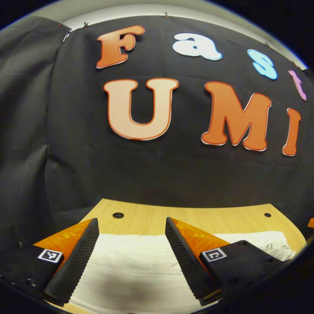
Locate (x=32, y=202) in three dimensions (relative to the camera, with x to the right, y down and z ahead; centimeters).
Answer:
(-61.3, 27.3, 44.6)

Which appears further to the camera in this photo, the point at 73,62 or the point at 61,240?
the point at 73,62

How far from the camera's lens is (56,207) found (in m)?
0.580

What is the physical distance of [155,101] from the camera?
54.0 centimetres

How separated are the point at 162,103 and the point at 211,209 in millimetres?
670

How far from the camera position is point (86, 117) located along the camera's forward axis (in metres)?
0.566

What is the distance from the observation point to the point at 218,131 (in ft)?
1.803

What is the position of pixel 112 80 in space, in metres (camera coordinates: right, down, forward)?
(-0.185, -0.400, 0.515)

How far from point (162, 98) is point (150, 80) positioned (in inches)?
4.23

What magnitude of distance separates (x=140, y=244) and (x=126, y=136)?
50.1cm

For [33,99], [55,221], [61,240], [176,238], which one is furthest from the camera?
[55,221]

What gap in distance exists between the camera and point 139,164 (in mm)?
630

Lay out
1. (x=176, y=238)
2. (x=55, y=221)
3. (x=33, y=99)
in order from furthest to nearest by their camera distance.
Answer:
1. (x=55, y=221)
2. (x=33, y=99)
3. (x=176, y=238)

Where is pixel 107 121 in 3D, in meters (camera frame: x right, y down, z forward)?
(-0.221, -0.185, 0.575)

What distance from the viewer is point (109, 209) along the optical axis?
23.95 inches

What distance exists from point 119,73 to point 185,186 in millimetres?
678

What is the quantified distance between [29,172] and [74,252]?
0.674 metres

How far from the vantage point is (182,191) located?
2.182 feet

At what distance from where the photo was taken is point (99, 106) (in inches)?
21.79

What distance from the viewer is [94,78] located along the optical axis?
0.511 meters

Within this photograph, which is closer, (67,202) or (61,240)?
(61,240)

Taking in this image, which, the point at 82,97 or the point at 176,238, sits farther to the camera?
the point at 82,97

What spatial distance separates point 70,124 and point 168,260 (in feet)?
2.554
